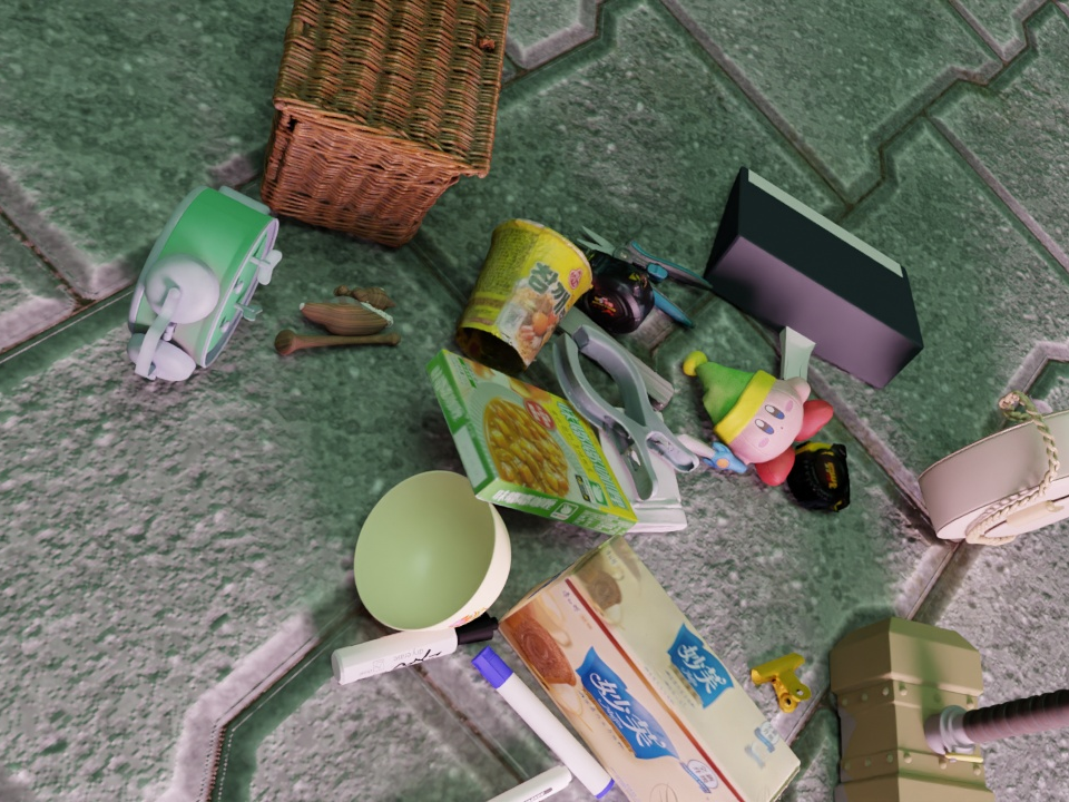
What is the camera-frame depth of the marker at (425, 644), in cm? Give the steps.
Edges: (332, 669), (497, 622)
Actual size across the line of sight ≈ 12.7 cm
Size in the image = √((497 − 332)² + (669 − 622)²) = 172 px
Focal length ≈ 1020 px
Depth = focal length × actual size ÷ size in the image = 1020 × 12.7 ÷ 172 = 75.3 cm
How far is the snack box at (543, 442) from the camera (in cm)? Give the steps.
Edges: (439, 351), (629, 530)
Actual size across the line of sight ≈ 20.6 cm
Size in the image = √((629 − 439)² + (530 − 351)²) = 261 px
Depth = focal length × actual size ÷ size in the image = 1020 × 20.6 ÷ 261 = 80.5 cm
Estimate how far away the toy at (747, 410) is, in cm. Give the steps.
Edges: (684, 373), (832, 413)
Actual size across the line of sight ≈ 14.6 cm
Size in the image = √((832 − 684)² + (413 − 373)²) = 153 px
Depth = focal length × actual size ÷ size in the image = 1020 × 14.6 ÷ 153 = 97.3 cm
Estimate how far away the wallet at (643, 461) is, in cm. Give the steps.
Edges: (618, 407), (661, 532)
Actual size across the line of sight ≈ 11.7 cm
Size in the image = √((661 − 618)² + (532 − 407)²) = 132 px
Depth = focal length × actual size ÷ size in the image = 1020 × 11.7 ÷ 132 = 90.4 cm
